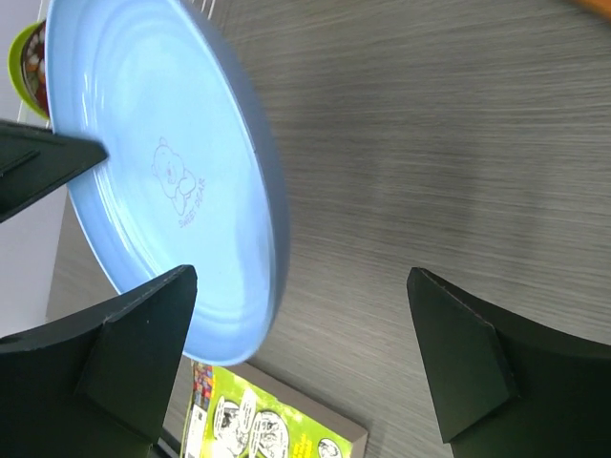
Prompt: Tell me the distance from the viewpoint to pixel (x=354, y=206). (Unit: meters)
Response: 0.327 meters.

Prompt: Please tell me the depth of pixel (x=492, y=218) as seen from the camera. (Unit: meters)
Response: 0.259 meters.

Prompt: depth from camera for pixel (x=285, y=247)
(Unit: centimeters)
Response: 13.9 centimeters.

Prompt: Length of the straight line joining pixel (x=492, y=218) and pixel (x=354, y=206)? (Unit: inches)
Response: 4.4 inches.

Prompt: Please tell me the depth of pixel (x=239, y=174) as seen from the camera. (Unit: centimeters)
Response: 16.1 centimeters.

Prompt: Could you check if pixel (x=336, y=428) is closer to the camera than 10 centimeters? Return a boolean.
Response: False

